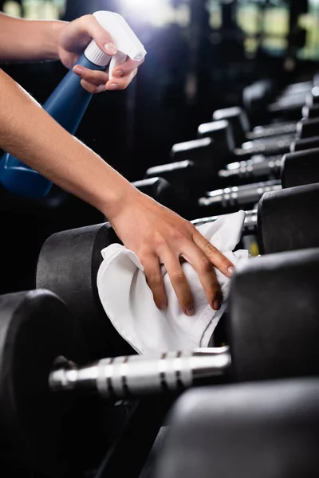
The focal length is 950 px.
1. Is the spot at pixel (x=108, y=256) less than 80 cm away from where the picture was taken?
no
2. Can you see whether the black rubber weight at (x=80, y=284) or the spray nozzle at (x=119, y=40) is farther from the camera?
the spray nozzle
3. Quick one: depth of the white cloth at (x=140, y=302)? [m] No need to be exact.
1.18 m
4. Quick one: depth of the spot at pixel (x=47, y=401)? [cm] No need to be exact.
102 cm
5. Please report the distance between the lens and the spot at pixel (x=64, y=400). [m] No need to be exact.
1.04 m
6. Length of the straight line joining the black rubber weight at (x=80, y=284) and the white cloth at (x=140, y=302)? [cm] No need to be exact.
8 cm
